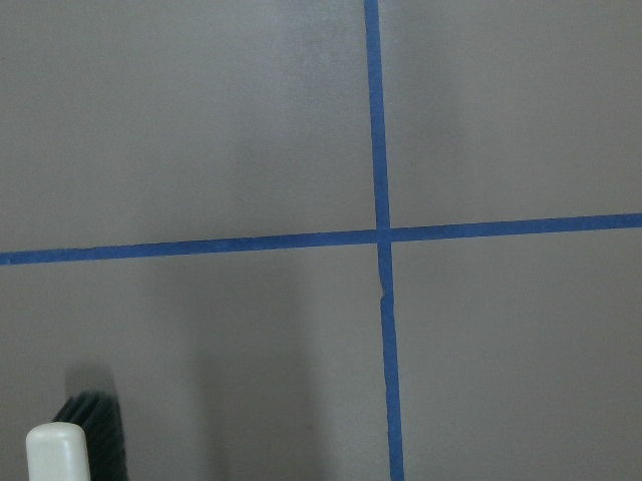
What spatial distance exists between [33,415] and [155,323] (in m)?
0.121

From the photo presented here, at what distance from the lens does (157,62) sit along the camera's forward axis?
13.65 inches

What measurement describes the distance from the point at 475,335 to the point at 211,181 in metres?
0.224

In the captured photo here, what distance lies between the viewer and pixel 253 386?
1.131 feet

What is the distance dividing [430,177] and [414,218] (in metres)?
0.032

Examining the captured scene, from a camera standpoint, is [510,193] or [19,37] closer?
[510,193]

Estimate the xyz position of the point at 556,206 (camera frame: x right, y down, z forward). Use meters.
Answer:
(0.166, -0.023, 0.329)

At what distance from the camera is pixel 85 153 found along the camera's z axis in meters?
0.351

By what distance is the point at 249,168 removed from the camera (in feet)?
1.127

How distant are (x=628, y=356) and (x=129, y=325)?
1.191 ft

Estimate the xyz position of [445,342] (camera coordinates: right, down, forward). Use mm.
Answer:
(89, 75, 335)

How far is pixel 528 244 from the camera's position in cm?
33.1

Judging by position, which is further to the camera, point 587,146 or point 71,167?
point 71,167

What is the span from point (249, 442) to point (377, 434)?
0.313 ft

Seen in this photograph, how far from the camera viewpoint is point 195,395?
1.140 feet

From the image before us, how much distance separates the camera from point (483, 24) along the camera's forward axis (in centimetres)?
33.1

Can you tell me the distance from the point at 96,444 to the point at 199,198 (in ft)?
0.658

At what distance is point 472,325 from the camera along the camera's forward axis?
33.4cm

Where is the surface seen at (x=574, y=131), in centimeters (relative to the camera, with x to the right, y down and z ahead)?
(17.8, -7.6, 32.8)

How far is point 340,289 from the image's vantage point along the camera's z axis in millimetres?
340
